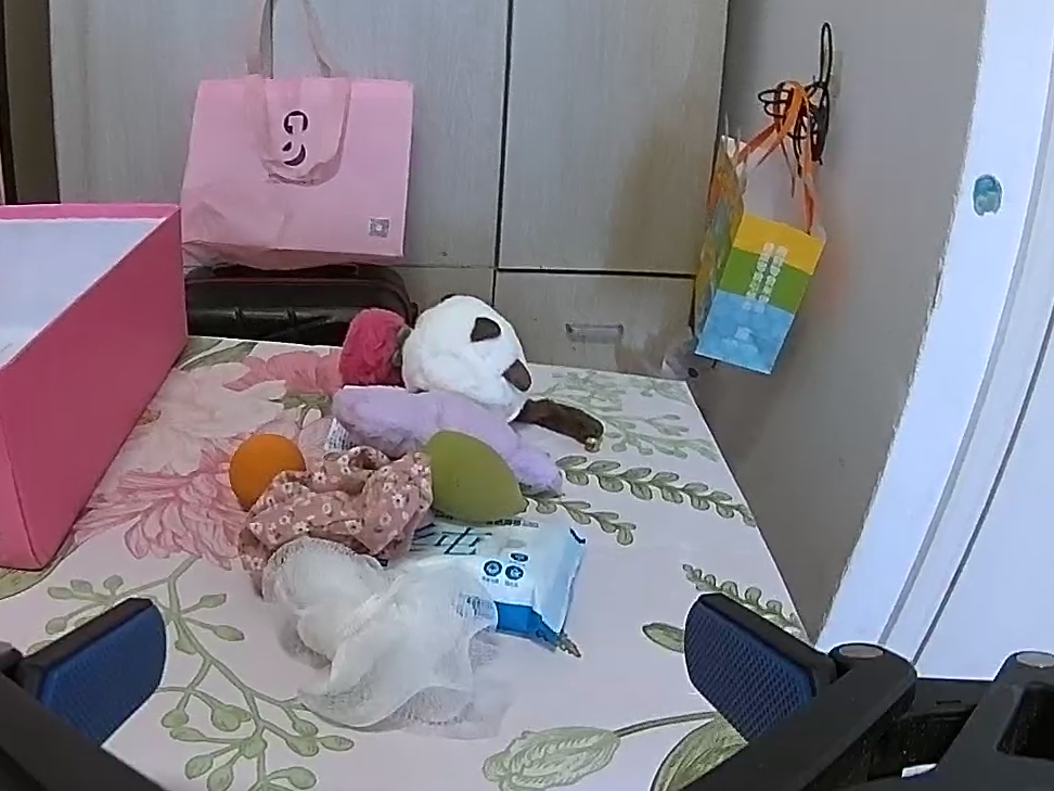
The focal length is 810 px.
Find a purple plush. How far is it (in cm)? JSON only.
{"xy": [388, 419], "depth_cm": 40.7}
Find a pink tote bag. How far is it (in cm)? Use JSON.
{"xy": [298, 169], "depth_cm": 105.9}
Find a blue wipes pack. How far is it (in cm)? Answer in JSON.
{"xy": [527, 561], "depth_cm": 35.8}
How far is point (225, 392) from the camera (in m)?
0.54
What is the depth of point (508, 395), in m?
0.48
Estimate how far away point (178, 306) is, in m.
0.57
